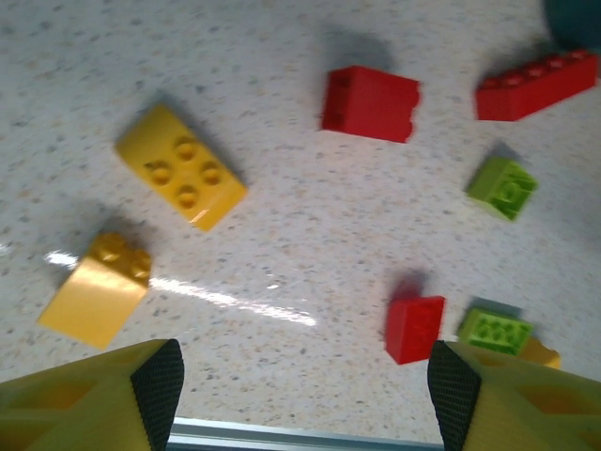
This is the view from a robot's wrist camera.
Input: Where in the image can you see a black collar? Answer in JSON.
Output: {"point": null}
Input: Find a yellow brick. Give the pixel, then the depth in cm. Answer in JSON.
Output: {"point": [180, 179], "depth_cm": 17.2}
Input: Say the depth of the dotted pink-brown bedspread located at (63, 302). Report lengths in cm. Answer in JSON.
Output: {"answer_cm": null}
